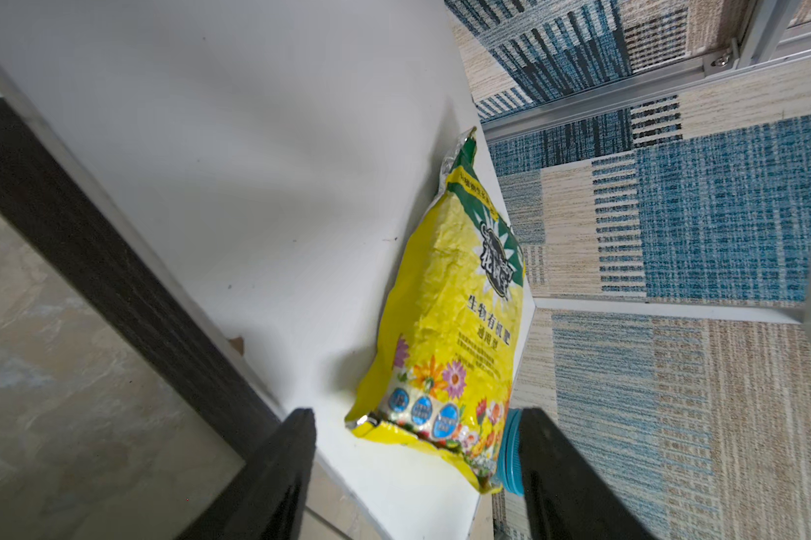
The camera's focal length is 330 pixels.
From the jaws, how far left or right is the yellow fertilizer bag at (434, 389) (inches)? Reply in plain English.
Approximately 0.2 in to the right.
Tell me the distance between the camera and the yellow fertilizer bag at (434, 389). I need it in inches. Reply in plain English.
The camera is 5.0 in from the yellow fertilizer bag at (434, 389).
